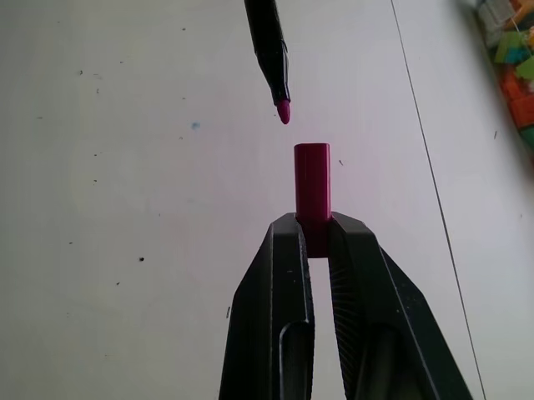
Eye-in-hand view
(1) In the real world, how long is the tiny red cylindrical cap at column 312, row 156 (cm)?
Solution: around 3.4 cm
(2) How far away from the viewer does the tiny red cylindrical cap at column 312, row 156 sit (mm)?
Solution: around 99 mm
